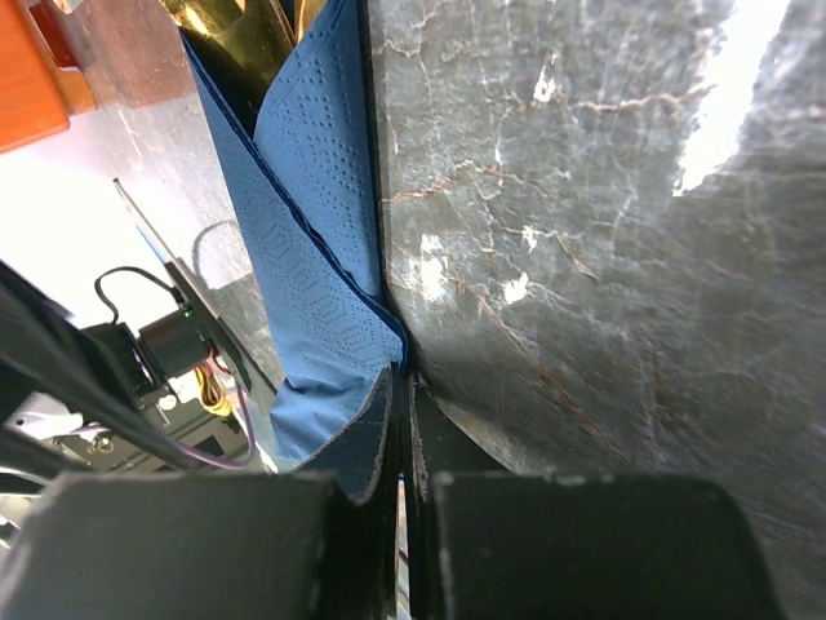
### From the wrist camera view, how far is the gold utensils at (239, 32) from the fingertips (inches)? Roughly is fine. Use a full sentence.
The gold utensils at (239, 32) are located 4 in from the end effector's fingertips.

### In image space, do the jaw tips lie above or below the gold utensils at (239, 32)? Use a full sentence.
In the photo, the jaw tips are below the gold utensils at (239, 32).

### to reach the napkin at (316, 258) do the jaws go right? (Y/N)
N

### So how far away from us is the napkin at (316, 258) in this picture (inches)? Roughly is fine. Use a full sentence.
The camera's distance to the napkin at (316, 258) comes out to 5 in.

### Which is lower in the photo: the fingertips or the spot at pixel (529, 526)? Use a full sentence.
In the photo, the spot at pixel (529, 526) appears lower than the fingertips.

